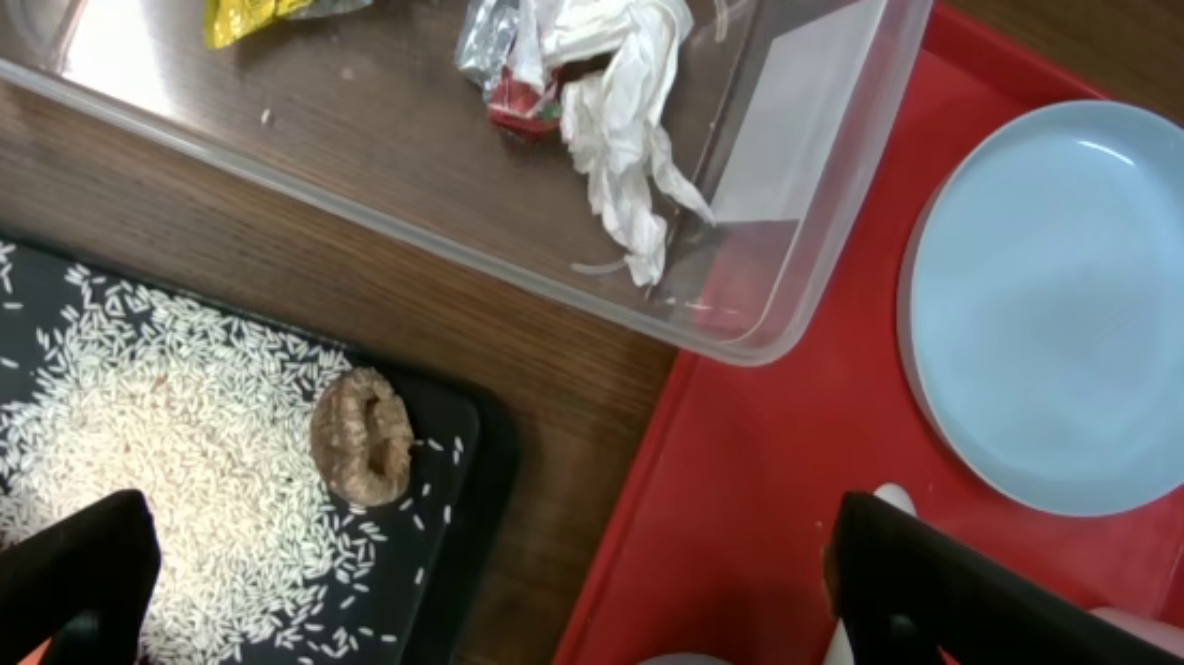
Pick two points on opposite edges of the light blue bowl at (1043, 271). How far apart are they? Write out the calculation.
Real span ~ 18.1 cm
Opposite edges: (1041, 110), (1041, 509)
Span in pixels = 509 - 110 = 399 px
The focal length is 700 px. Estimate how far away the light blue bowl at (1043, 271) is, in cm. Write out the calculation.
Depth = focal length * real span / span in pixels = 700 * 18.1 / 399 = 31.8 cm
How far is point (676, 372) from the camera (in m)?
0.299
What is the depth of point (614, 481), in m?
0.298
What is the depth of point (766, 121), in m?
0.263
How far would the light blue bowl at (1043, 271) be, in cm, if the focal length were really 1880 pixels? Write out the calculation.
Depth = focal length * real span / span in pixels = 1880 * 18.1 / 399 = 85.3 cm
